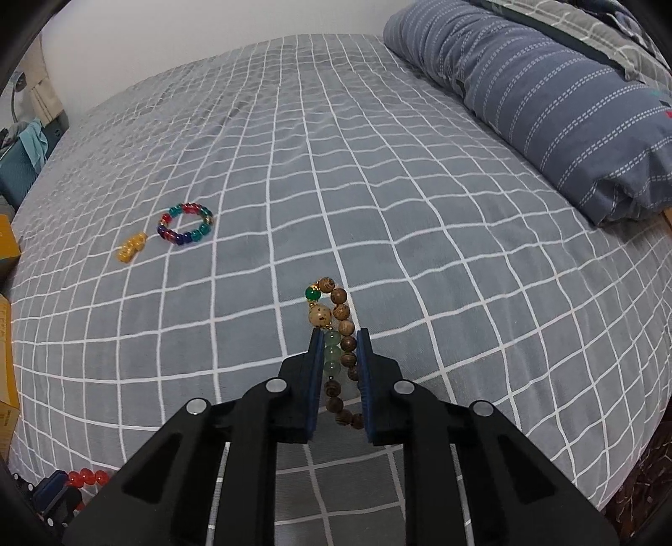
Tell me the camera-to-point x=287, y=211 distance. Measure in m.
0.225m.

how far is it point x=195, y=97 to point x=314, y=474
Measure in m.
0.781m.

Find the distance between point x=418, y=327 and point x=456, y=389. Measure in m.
0.050m.

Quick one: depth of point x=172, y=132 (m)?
0.373m.

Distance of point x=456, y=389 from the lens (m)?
0.145m.

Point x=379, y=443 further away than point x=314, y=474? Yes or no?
No.

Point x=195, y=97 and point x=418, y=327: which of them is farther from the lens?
Point x=195, y=97.

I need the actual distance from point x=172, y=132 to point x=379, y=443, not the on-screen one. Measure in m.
0.572m.

